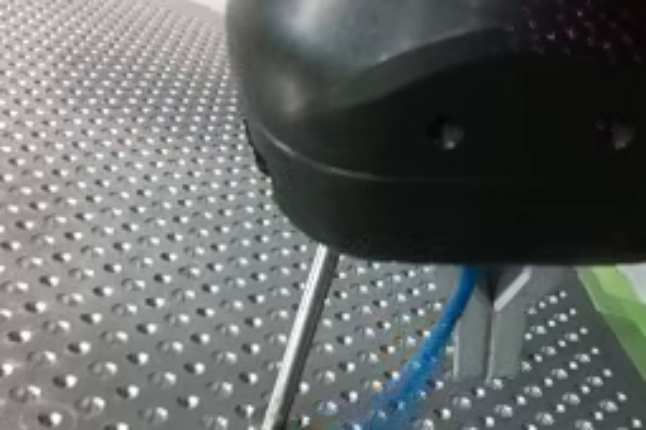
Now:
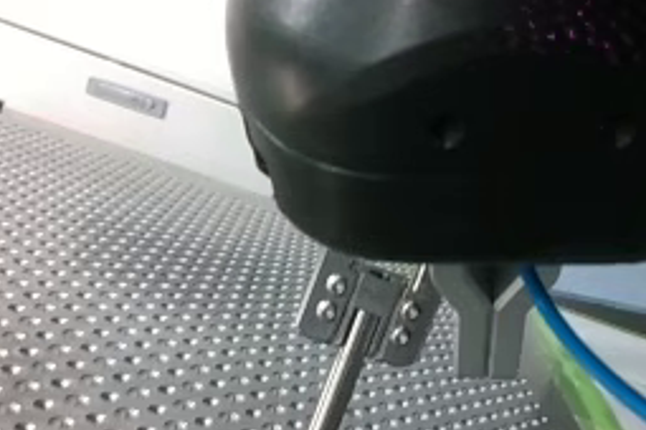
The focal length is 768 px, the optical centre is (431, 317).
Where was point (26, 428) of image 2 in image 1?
[63, 257]
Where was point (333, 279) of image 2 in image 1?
hidden
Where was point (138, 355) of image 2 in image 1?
[148, 188]
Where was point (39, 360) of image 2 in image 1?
[60, 196]
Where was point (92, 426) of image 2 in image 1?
[120, 253]
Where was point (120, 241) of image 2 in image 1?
[110, 76]
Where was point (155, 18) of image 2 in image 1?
out of view
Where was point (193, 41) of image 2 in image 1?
out of view
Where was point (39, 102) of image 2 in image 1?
out of view
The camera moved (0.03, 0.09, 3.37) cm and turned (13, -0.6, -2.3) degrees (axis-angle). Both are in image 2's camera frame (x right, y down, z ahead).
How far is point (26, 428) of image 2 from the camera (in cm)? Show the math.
Same point in image 1: (63, 257)
Lens distortion: small
Corrected for the turn = (63, 257) rotated by (-13, 0.6, 2.3) degrees = (70, 417)
Shift in x = 70 - 26 = 44 px
Pixels from centre = 70 - 431 = -361 px
Depth = (focal length * move right - pixels from centre * move ahead) / shift = (768 * 0.03 - (-361) * 3.37) / 44 = (23.04 - (-1216.57)) / 44 = 1239.61 / 44 = 28.2 cm
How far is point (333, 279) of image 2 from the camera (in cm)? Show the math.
Same point in image 1: hidden, so can't triangulate
Depth ~ 18.4 cm
